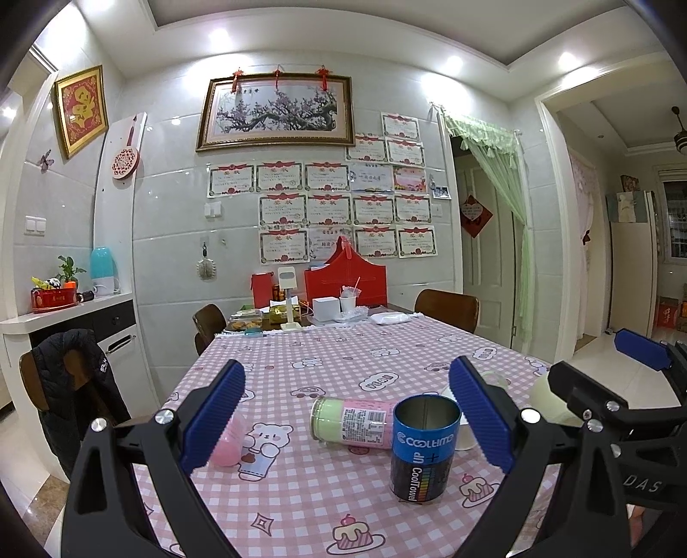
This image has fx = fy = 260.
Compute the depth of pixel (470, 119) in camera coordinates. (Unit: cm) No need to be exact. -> 161 centimetres.
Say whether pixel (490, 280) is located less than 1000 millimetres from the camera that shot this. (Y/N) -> N.
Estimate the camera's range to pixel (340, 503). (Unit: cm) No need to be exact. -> 21 centimetres.
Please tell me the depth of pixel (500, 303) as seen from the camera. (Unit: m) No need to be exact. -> 2.17 metres.
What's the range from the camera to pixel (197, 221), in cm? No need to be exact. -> 129 centimetres.
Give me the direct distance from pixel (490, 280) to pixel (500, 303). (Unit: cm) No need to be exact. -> 24 centimetres.
